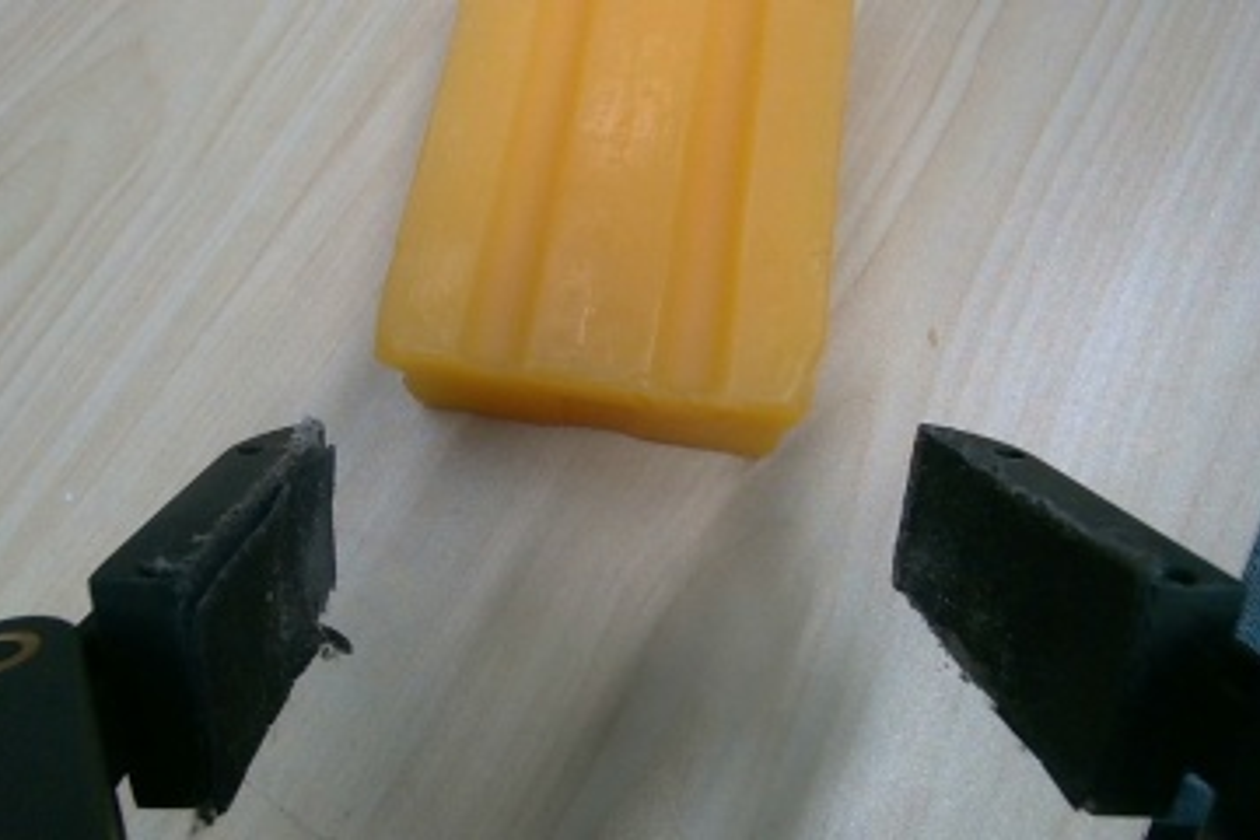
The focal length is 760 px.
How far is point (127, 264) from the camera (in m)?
0.165
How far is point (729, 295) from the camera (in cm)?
11.9
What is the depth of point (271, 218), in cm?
16.5
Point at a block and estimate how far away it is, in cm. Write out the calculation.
Location: (621, 197)
Edges: (419, 168), (834, 234)
Span in pixels = sqrt((834 - 419)^2 + (234 - 168)^2) = 420 px
Physical span: about 6.9 cm
Distance = focal length * physical span / span in pixels = 760 * 6.9 / 420 = 12.5 cm
